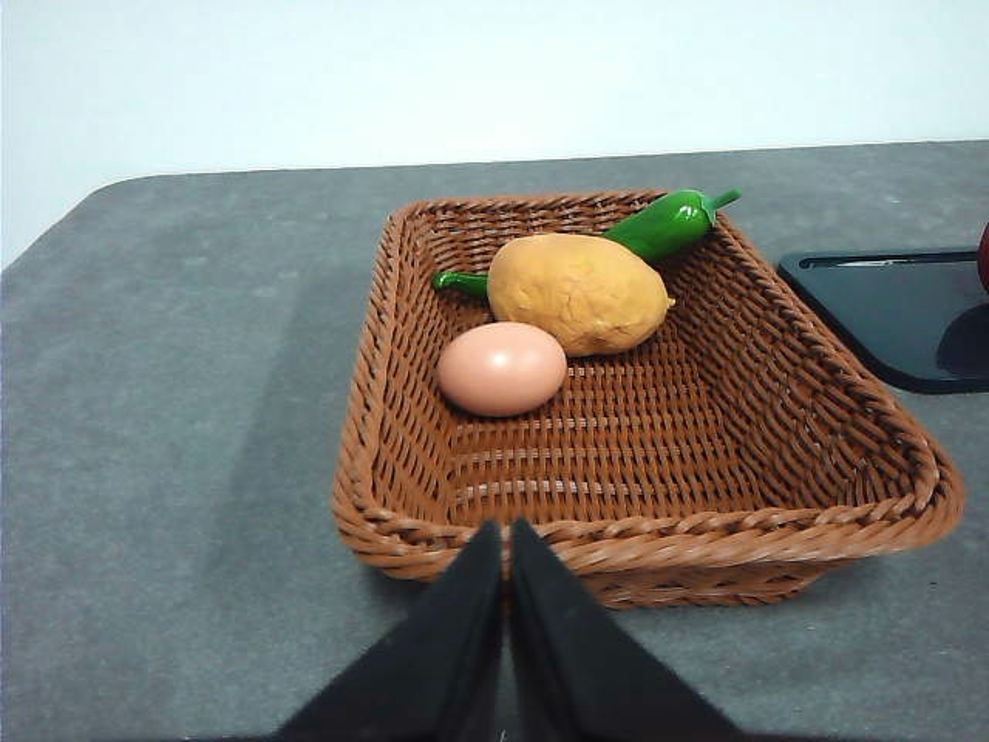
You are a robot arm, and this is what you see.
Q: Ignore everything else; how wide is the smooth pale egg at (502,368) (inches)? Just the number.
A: 2.4
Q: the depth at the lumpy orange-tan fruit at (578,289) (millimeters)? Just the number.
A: 339
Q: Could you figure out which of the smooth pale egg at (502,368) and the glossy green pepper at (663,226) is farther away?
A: glossy green pepper
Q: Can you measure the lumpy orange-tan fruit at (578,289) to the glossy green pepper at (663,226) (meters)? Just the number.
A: 0.086
